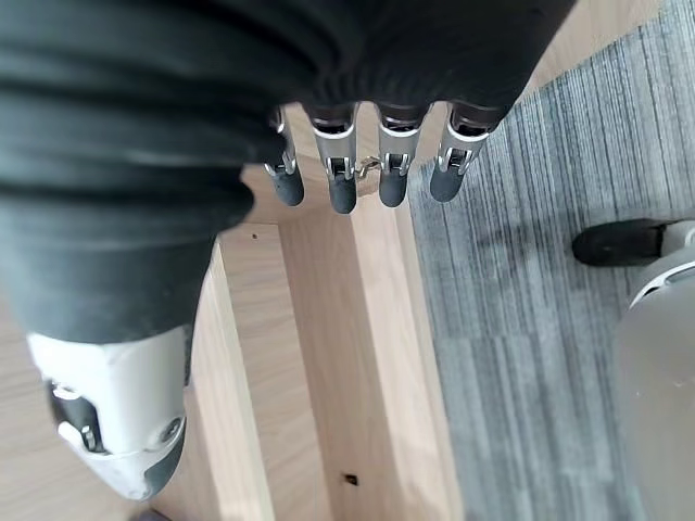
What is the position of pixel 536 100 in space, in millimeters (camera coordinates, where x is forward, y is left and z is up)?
(557, -337, 289)

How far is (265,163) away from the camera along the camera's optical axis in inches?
2.79

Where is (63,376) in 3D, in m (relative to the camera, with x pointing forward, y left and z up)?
(0.067, 0.053, -0.019)

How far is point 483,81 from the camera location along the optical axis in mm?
78

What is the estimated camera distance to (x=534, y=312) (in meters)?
0.594

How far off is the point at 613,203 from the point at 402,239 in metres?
0.329

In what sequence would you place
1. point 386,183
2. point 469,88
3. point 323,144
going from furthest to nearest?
1. point 386,183
2. point 323,144
3. point 469,88

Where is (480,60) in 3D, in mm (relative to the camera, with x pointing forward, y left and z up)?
(70, -30, 44)

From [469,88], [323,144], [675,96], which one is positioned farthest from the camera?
[675,96]

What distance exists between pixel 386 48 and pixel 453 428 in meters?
0.775

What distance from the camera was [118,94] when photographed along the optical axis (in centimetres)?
4.5

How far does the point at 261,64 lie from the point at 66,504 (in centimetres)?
69.3

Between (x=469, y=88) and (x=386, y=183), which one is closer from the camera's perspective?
(x=469, y=88)

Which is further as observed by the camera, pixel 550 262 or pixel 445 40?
pixel 550 262

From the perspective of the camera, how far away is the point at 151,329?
0.065 m

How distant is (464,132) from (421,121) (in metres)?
0.016

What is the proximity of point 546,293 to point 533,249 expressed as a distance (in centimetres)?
7.9

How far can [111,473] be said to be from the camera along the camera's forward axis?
87 mm

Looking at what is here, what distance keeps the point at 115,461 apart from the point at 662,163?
2.234 ft

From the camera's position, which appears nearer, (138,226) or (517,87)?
(138,226)

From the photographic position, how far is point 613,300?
1.725 feet

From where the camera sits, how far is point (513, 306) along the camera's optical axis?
24.15 inches

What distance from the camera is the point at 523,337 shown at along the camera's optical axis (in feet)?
1.997
